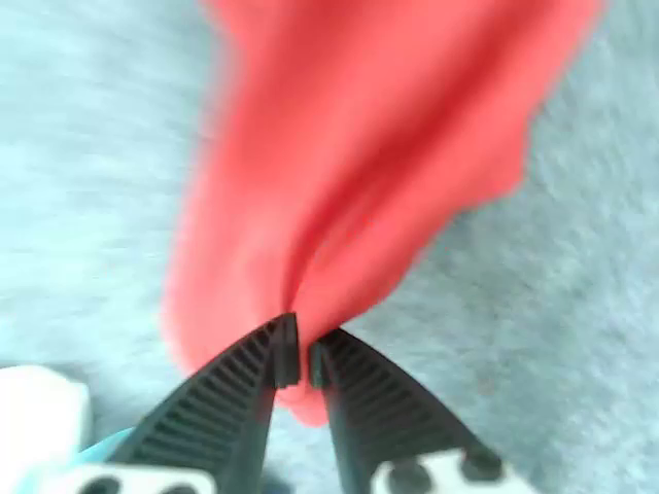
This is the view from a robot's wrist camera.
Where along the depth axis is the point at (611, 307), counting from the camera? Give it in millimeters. Maybe 207 millimeters.
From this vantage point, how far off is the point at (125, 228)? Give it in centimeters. 22.0 centimeters from the camera.
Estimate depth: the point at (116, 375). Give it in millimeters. 239 millimeters or so.
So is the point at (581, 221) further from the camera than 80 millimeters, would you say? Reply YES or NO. YES.
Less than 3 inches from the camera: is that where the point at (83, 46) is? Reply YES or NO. NO.
